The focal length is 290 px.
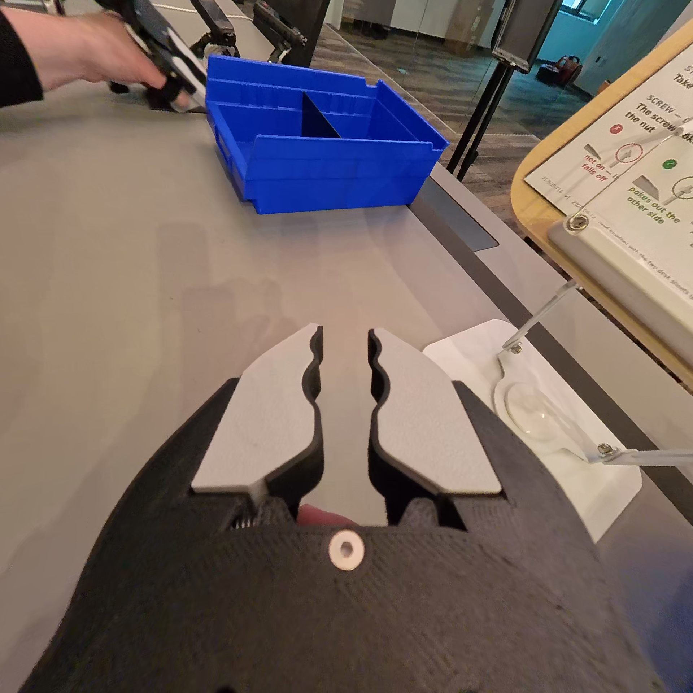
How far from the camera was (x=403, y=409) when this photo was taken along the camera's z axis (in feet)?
0.275

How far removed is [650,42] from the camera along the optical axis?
395.4 cm

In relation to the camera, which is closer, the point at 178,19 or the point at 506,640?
the point at 506,640

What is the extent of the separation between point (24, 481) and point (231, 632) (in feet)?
0.835

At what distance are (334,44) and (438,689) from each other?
5.162m

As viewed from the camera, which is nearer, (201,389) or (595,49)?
(201,389)

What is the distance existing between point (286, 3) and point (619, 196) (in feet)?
4.491

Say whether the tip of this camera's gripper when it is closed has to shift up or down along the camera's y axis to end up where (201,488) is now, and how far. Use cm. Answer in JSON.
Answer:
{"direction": "down", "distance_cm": 3.9}

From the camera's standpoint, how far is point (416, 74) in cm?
367.7

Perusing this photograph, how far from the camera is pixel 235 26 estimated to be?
102.5 cm

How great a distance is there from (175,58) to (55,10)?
744mm

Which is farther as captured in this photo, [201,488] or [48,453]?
[48,453]

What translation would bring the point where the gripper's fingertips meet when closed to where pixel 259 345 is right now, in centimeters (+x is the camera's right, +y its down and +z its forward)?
(-8.7, 0.7, 14.4)

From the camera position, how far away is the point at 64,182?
1.129ft

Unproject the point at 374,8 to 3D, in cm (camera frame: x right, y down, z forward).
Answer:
(38.5, -458.9, 394.7)

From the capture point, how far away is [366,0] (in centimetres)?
386.0

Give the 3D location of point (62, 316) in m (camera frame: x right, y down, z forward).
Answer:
(-0.253, -0.027, 0.259)

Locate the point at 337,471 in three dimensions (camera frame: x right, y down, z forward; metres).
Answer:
(-0.008, 0.104, 0.242)

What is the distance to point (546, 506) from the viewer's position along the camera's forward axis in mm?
61

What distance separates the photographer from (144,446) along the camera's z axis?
22.0 centimetres

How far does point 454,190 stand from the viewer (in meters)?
0.572

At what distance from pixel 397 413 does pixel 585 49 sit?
7706 millimetres

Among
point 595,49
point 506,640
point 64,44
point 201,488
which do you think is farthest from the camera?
point 595,49

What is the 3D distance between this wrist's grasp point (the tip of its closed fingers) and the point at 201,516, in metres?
0.101

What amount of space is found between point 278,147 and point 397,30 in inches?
243.61

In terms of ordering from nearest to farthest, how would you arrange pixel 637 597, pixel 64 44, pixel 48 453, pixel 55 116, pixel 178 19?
pixel 48 453
pixel 637 597
pixel 64 44
pixel 55 116
pixel 178 19

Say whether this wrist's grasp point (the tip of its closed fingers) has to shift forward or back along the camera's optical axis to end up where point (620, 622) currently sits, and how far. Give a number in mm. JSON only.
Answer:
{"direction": "back", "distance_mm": 99}
